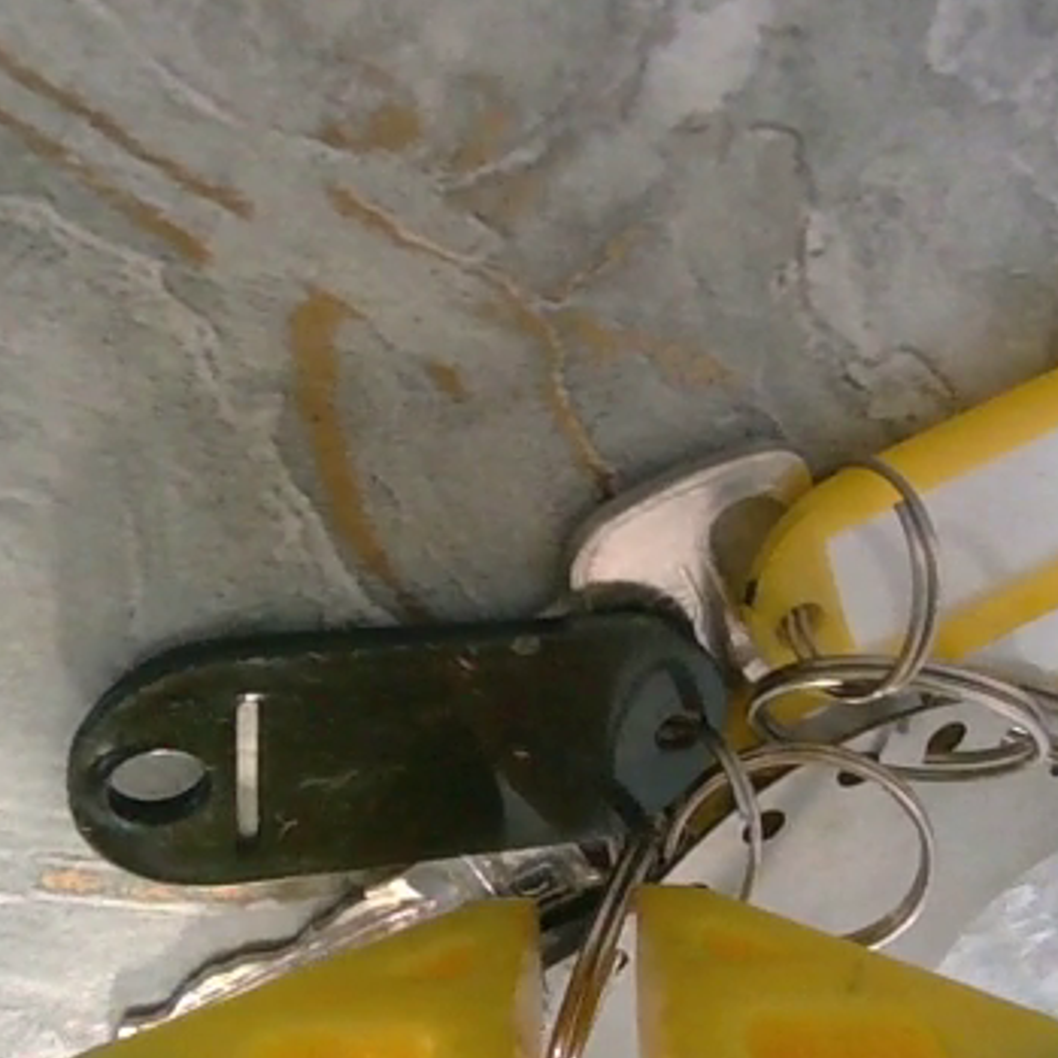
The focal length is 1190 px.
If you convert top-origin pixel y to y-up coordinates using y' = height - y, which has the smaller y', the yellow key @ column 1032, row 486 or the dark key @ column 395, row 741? the dark key
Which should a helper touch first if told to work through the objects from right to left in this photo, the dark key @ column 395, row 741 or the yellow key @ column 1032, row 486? the yellow key
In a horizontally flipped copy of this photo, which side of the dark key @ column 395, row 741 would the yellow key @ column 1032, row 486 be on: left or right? left
